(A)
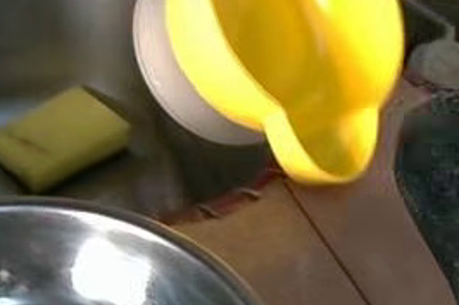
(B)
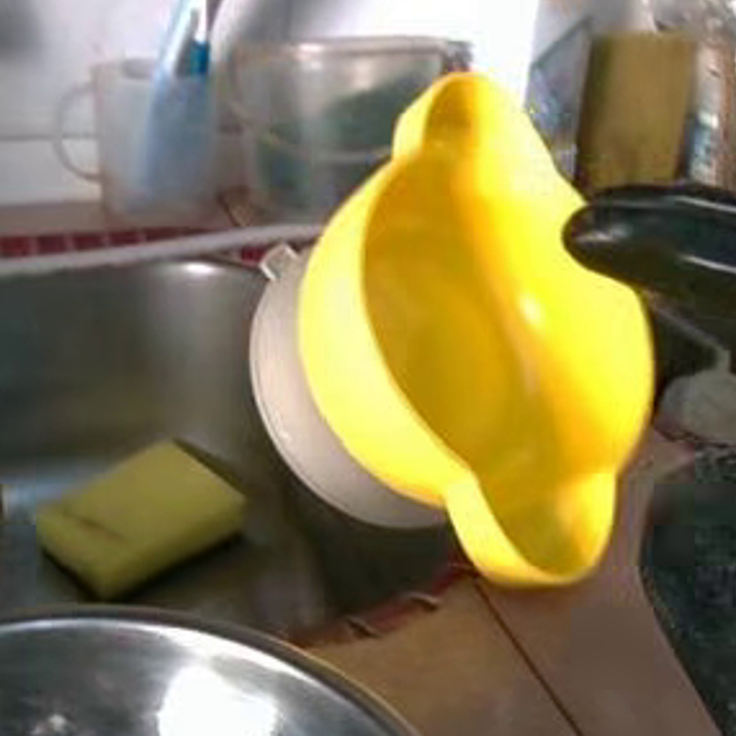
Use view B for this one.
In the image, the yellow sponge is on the left.
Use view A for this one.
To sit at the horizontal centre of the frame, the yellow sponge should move right.
